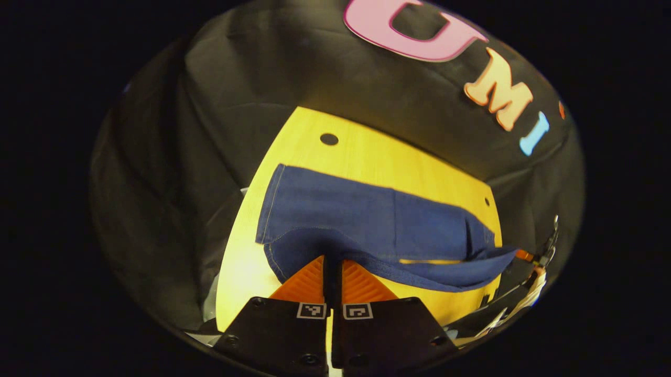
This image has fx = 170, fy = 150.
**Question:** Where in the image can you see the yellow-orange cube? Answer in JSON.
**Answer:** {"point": null}

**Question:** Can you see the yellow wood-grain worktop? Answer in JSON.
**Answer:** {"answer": true}

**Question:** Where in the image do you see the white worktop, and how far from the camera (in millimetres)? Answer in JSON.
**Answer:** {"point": null, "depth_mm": null}

